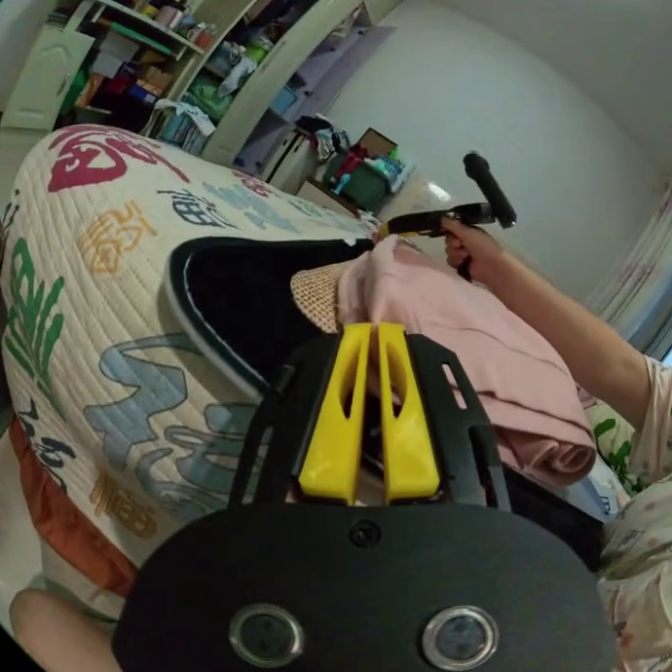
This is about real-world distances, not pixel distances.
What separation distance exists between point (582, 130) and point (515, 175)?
113.5 cm

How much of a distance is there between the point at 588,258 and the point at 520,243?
860mm

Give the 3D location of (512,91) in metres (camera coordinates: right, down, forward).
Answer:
(1.840, -2.669, 1.791)

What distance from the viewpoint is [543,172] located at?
1980 mm

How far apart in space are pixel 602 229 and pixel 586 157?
836 mm

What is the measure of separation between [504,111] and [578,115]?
37.45 inches

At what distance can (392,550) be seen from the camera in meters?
0.045

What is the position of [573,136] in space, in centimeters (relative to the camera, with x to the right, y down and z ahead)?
(250.6, -215.2, 170.8)

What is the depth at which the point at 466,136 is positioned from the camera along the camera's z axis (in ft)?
7.076

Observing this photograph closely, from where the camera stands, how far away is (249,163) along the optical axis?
281.3 cm

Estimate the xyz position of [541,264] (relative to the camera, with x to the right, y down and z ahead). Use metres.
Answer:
(2.114, -0.723, 2.248)

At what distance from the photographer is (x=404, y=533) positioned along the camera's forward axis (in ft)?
0.155

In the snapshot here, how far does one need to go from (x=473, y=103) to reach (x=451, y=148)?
64.2cm

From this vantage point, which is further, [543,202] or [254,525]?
[543,202]

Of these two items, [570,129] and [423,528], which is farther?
[570,129]

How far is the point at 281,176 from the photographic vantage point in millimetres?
2295

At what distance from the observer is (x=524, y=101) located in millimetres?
1790

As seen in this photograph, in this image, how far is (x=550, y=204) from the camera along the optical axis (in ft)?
6.729

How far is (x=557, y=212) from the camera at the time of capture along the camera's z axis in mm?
2048

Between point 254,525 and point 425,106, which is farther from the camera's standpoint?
point 425,106

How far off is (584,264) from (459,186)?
163.5 cm
